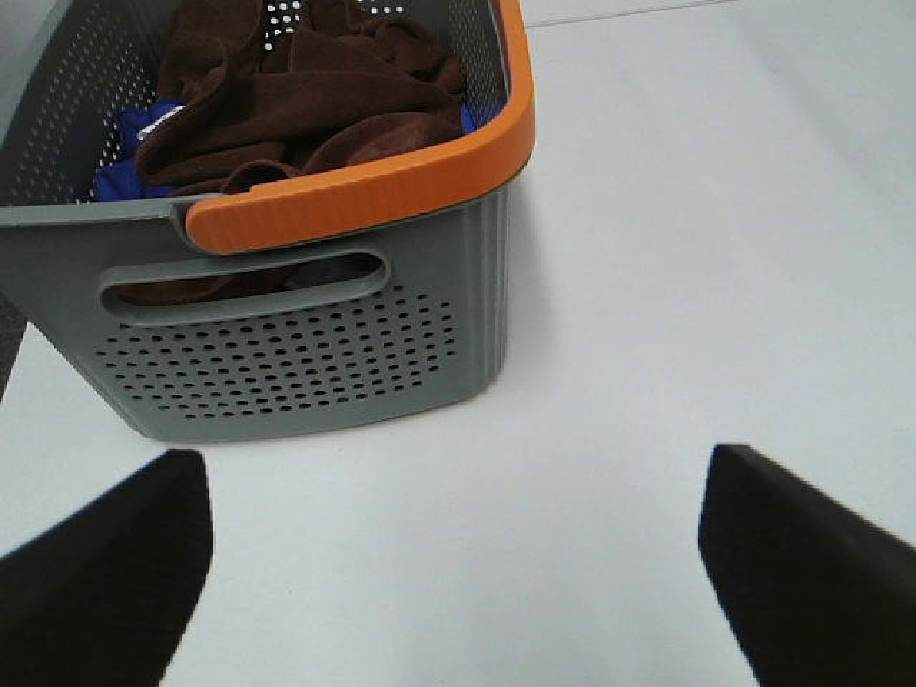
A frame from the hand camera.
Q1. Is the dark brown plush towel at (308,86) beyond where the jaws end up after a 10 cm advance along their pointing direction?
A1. Yep.

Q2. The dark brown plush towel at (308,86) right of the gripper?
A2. Nope.

